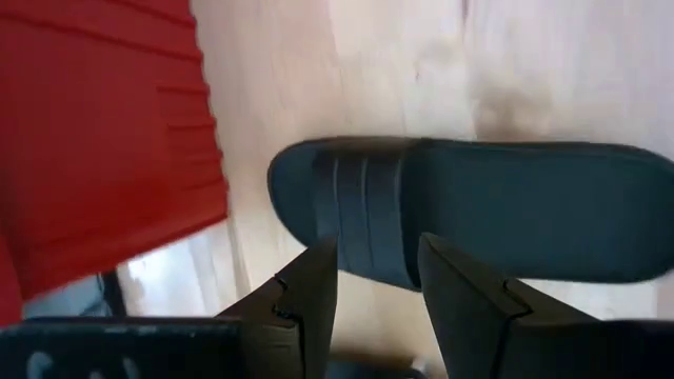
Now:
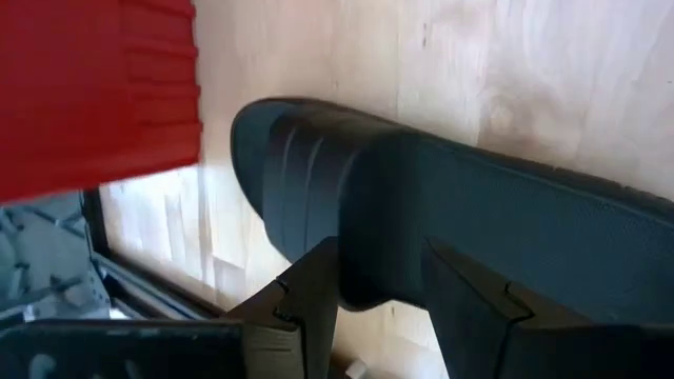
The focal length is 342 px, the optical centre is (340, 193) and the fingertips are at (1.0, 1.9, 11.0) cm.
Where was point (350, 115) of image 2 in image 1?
[376, 140]
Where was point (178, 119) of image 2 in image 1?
[207, 181]
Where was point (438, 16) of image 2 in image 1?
[422, 56]
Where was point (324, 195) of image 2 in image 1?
[383, 207]
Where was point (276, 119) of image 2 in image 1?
[316, 154]
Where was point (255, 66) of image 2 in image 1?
[273, 122]
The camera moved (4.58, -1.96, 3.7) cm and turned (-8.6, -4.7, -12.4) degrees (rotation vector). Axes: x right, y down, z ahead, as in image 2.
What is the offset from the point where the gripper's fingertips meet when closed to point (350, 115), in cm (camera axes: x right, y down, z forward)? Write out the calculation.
Same point in image 1: (376, 140)
Lens distortion: small
With the camera's turn undone = (376, 140) rotated by (8.6, 4.7, 12.4) degrees = (423, 98)
Shift in x = 423 - 350 = 73 px
Pixels from centre = 423 - 340 = 83 px
Depth = (focal length × move right - pixels from centre × move ahead) / shift = (342 × 4.58 - 83 × 3.7) / 73 = (1566.36 - 307.1) / 73 = 1259.26 / 73 = 17.3 cm
Right of the camera = (x - centre x) × depth / focal length = (350 - 340) × 17.3 / 342 = 0.5 cm
Down from the camera = (y - centre y) × depth / focal length = (115 - 193) × 17.3 / 342 = -3.9 cm
Offset = (right, down, depth) - fingertips = (0.5, -3.9, 17.3) - (1.0, 1.9, 11.0) = (-0.5, -5.8, 6.3) cm
Between the fingers? no
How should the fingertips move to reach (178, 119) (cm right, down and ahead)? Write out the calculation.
Same point in image 1: (207, 181)
Lens distortion: small
With the camera's turn undone = (207, 181) rotated by (8.6, 4.7, 12.4) degrees = (247, 105)
Shift in x = 247 - 178 = 69 px
Pixels from centre = 247 - 340 = -93 px
Depth = (focal length × move right - pixels from centre × move ahead) / shift = (342 × 4.58 - (-93) × 3.7) / 69 = (1566.36 - (-344.1)) / 69 = 1910.46 / 69 = 27.7 cm
Right of the camera = (x - centre x) × depth / focal length = (178 - 340) × 27.7 / 342 = -13.1 cm
Down from the camera = (y - centre y) × depth / focal length = (119 - 193) × 27.7 / 342 = -6.0 cm
Offset = (right, down, depth) - fingertips = (-13.1, -6.0, 27.7) - (1.0, 1.9, 11.0) = (-14.1, -7.9, 16.7) cm
Between the fingers? no
